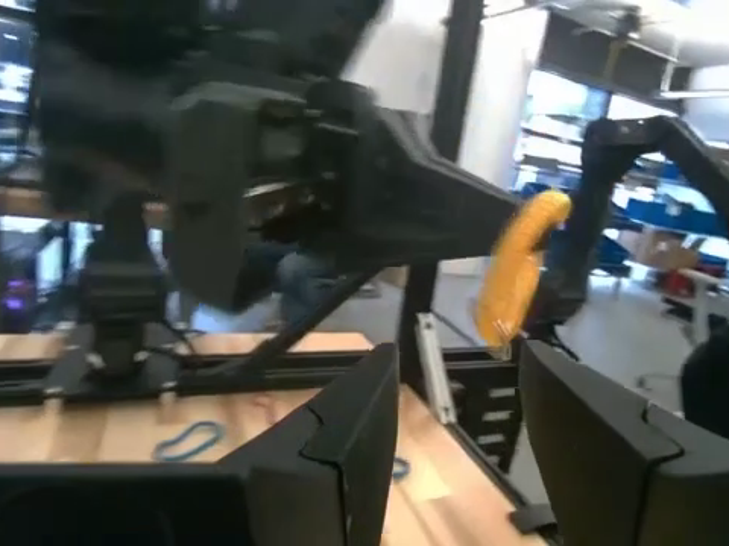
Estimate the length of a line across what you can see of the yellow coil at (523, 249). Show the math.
Physical size ≈ 5.9 cm
Endpoints: (485, 340), (548, 191)
Size in pixels = sqrt((548 - 485)^2 + (340 - 191)^2) = 162 px
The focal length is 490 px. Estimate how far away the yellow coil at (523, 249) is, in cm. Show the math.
Distance from the camera = focal length * physical size / size in pixels = 490 * 5.9 / 162 = 17.8 cm
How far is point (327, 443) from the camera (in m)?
0.062
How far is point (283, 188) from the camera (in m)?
0.146
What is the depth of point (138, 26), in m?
0.184
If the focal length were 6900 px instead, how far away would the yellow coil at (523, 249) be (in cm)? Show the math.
Distance from the camera = focal length * physical size / size in pixels = 6900 * 5.9 / 162 = 251.3 cm
